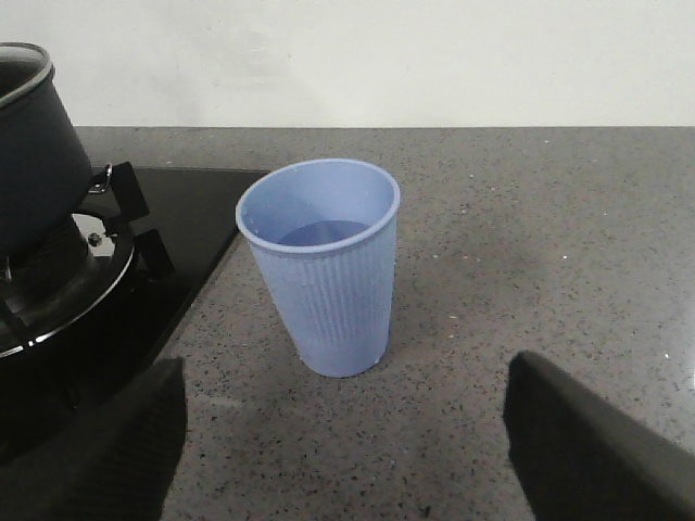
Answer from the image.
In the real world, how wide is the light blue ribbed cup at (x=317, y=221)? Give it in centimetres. approx. 6.8 cm
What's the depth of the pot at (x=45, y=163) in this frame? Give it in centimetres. approx. 32.8 cm
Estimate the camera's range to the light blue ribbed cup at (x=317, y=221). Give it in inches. approx. 12.1 in
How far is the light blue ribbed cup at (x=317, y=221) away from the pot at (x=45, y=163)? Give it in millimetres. approx. 173 mm
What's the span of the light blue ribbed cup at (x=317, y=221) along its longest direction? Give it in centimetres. approx. 11.8 cm
